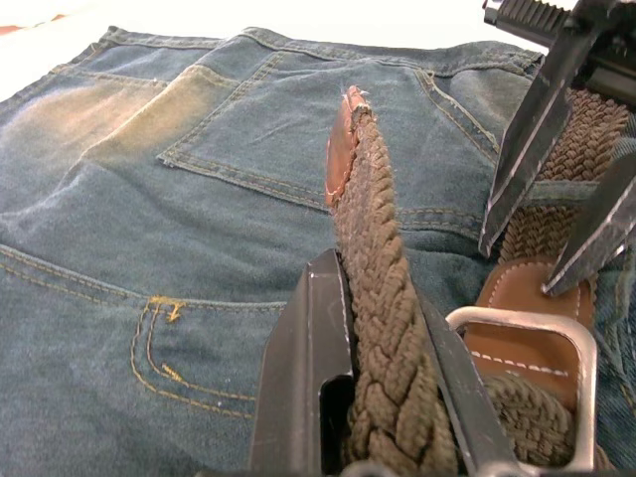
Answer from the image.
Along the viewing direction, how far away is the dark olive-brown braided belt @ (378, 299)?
6.6 centimeters
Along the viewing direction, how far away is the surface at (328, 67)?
29.0 centimeters
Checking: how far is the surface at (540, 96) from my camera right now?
13.3 centimeters
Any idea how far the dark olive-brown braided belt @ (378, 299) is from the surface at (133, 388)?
11.9 centimeters
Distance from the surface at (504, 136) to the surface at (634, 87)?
3.9 centimeters
